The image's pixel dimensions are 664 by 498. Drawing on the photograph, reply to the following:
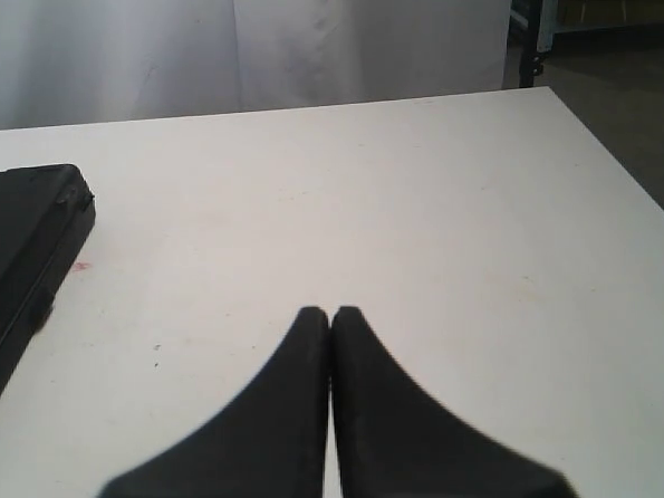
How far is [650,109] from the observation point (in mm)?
2055

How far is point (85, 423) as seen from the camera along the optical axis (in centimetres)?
32.2

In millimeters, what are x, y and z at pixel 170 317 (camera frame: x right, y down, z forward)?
(-113, 48, 387)

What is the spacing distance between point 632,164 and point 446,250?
63.39 inches

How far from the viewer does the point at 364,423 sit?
72 millimetres

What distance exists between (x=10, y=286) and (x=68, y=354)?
57 millimetres

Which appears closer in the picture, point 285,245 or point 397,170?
point 285,245

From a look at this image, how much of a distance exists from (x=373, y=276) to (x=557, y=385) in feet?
0.468

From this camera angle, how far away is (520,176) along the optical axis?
50.5 cm

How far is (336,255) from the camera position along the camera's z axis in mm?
431

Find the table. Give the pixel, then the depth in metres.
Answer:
(412, 203), 0.482 metres

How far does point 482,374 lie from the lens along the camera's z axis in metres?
0.332

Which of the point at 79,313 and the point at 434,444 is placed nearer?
the point at 434,444

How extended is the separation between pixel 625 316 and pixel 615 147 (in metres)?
1.720

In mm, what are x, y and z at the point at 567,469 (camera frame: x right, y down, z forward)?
(117, 109, 283)

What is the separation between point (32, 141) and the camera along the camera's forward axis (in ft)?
2.096

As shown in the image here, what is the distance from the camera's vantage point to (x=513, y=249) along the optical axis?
42.3 cm

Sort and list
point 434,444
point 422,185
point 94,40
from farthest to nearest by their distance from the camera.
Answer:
1. point 94,40
2. point 422,185
3. point 434,444
